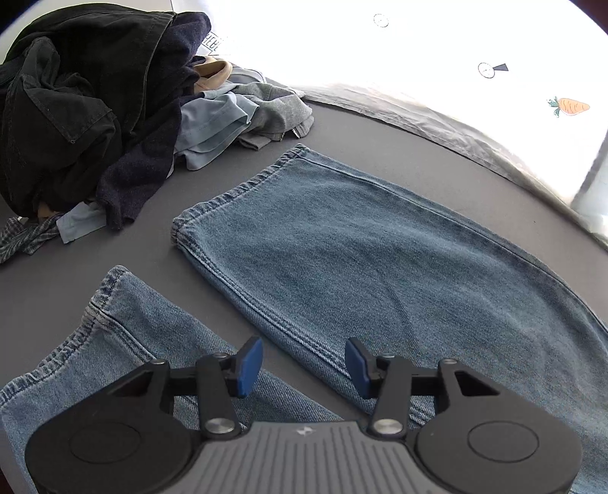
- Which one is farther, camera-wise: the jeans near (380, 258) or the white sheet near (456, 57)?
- the white sheet
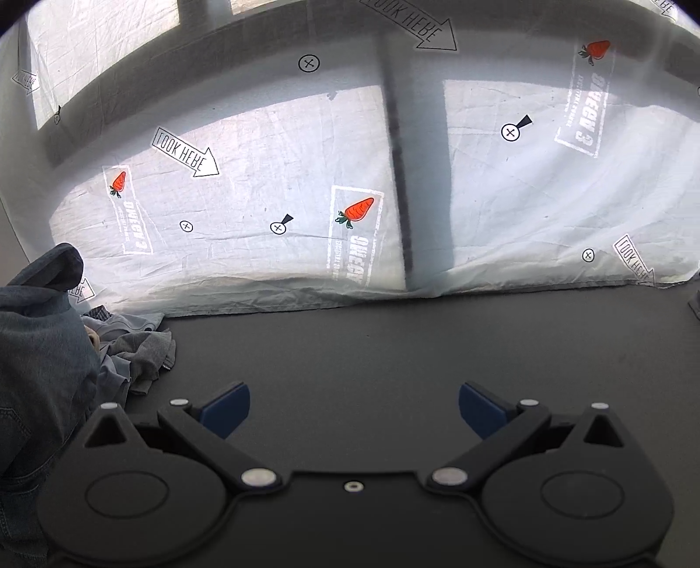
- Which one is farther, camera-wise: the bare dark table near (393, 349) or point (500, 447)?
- the bare dark table near (393, 349)
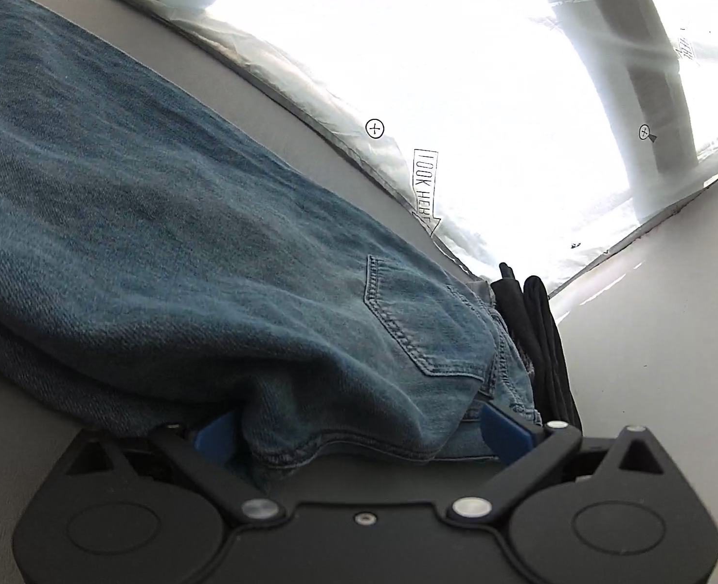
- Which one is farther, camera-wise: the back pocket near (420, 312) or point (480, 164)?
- point (480, 164)
